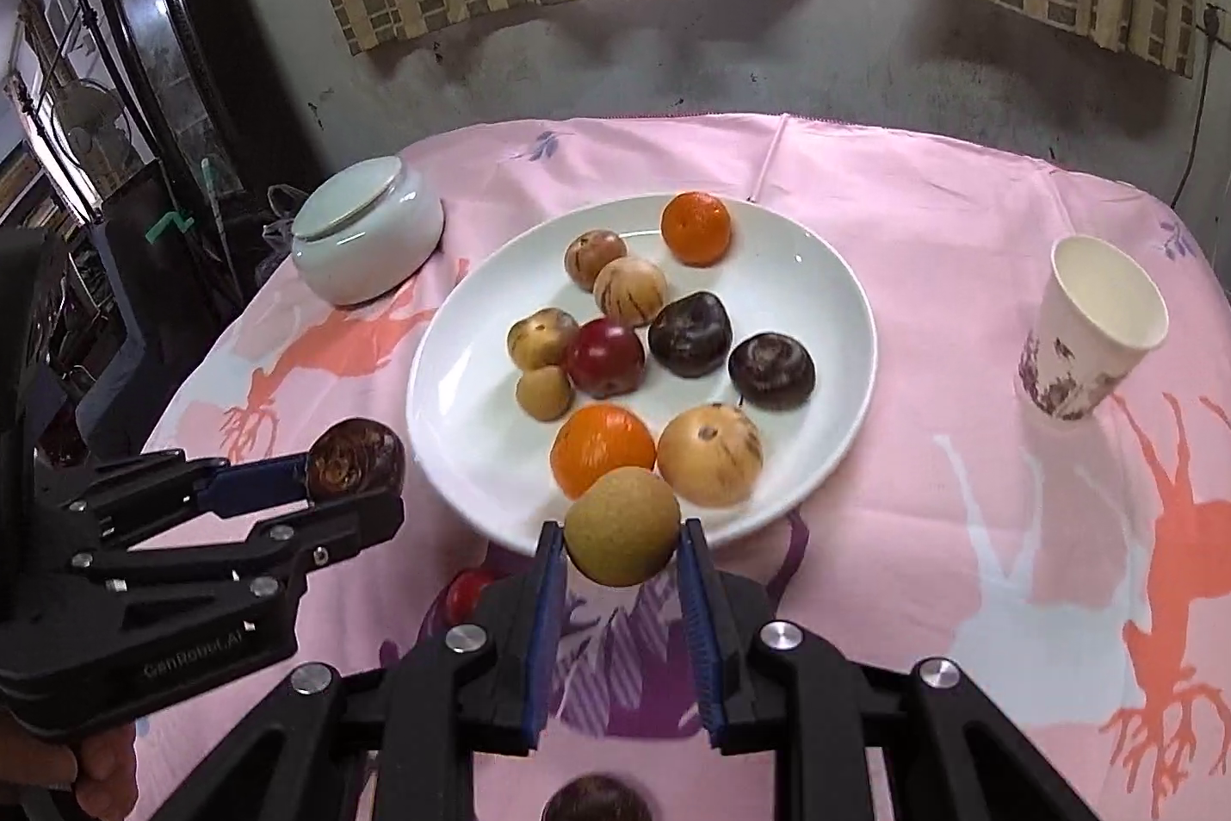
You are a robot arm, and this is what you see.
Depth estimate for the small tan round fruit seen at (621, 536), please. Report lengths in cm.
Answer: Maybe 10.8cm.
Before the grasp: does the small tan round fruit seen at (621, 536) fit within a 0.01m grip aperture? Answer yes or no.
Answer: No.
